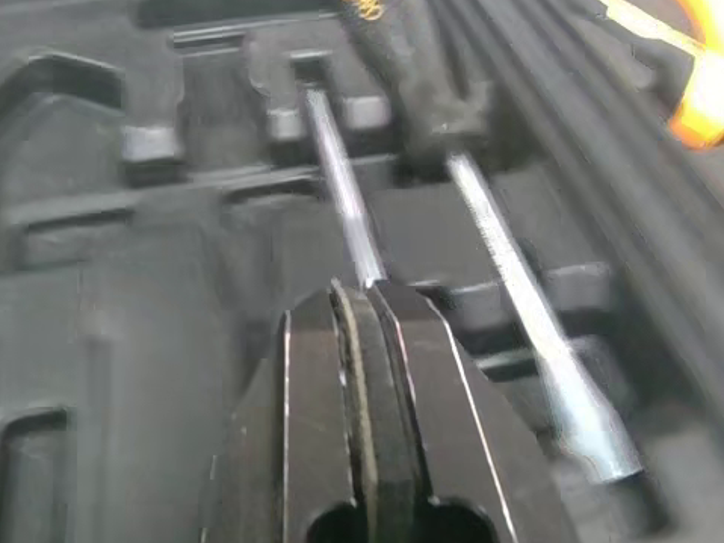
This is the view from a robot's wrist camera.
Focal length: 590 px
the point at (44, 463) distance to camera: 4 inches.
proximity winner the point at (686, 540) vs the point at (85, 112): The point at (686, 540).
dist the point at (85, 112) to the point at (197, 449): 4 inches.
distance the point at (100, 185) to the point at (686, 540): 5 inches.
